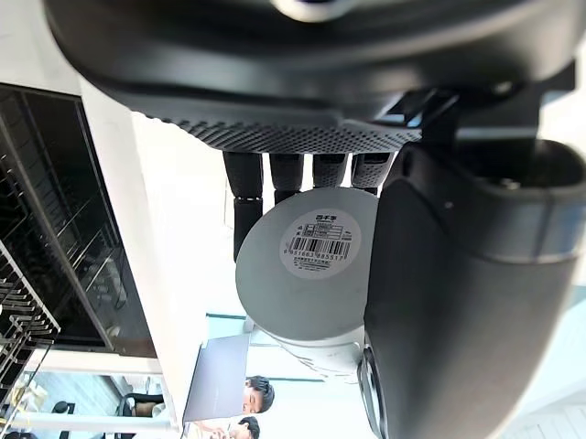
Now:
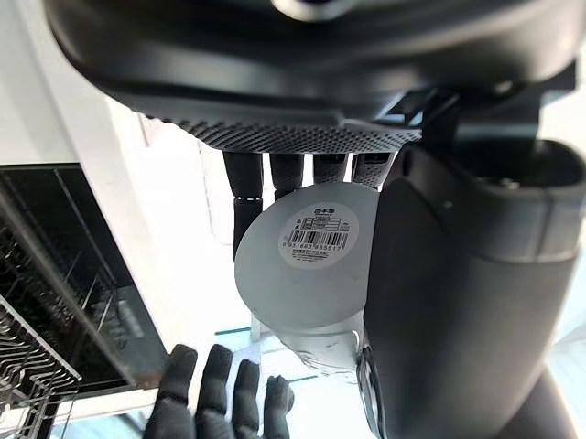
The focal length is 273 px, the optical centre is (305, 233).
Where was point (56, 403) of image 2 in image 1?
[30, 349]
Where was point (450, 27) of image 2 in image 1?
on the gripper
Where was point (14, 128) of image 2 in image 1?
[25, 47]
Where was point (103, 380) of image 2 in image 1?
[82, 336]
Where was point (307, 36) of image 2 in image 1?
on the gripper
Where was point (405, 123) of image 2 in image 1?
on the gripper
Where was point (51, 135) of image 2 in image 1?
[61, 62]
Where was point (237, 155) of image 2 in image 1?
on the gripper
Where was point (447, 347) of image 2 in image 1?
on the gripper
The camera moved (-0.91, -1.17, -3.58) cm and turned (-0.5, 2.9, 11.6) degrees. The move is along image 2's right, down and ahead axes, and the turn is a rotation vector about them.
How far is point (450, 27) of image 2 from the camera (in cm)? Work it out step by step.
Same point in image 1: it moves with the camera, so can't triangulate
Estimated depth ~ 3.8 cm
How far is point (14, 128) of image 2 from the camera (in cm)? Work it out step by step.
Same point in image 1: (25, 47)
Lens distortion: too large to triangulate
Estimated depth ~ 24.5 cm
